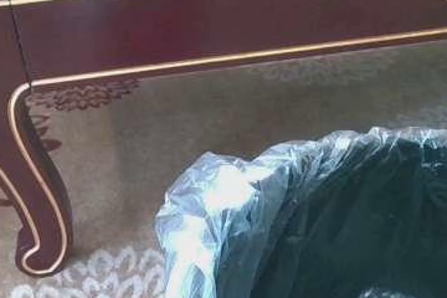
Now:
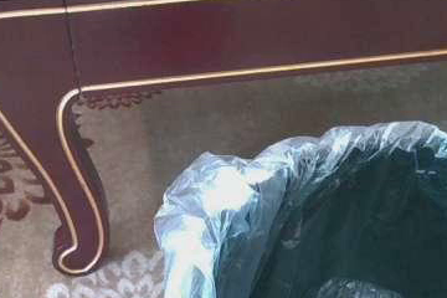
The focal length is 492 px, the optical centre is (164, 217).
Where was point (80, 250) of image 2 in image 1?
[42, 250]
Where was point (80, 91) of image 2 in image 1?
[30, 85]
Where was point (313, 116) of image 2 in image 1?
[283, 111]
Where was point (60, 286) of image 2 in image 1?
[24, 287]
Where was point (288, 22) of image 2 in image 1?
[237, 10]
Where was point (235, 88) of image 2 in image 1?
[204, 86]
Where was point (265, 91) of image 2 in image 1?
[233, 88]
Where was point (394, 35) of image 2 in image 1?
[344, 20]
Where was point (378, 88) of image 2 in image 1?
[345, 82]
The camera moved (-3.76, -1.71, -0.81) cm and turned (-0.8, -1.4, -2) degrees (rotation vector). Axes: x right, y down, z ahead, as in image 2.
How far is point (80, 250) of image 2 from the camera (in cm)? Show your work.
Same point in image 1: (42, 250)
Lens distortion: small
Corrected for the turn = (42, 250) rotated by (0.8, 1.4, 2) degrees = (54, 239)
Disparity in x = 54 - 80 = -26 px
Pixels from centre = 54 - 164 = -110 px
Depth = (focal length * move right - pixels from centre * move ahead) / disparity = (492 * (-3.76) - (-110) * (-0.81)) / (-26) = (-1849.92 - 89.1) / (-26) = -1939.02 / (-26) = 74.6 cm
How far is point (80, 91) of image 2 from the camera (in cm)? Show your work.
Same point in image 1: (30, 85)
Lens distortion: small
Corrected for the turn = (30, 85) rotated by (0.8, 1.4, 2) degrees = (47, 74)
Disparity in x = 47 - 80 = -33 px
Pixels from centre = 47 - 164 = -117 px
Depth = (focal length * move right - pixels from centre * move ahead) / disparity = (492 * (-3.76) - (-117) * (-0.81)) / (-33) = (-1849.92 - 94.77) / (-33) = -1944.69 / (-33) = 58.9 cm
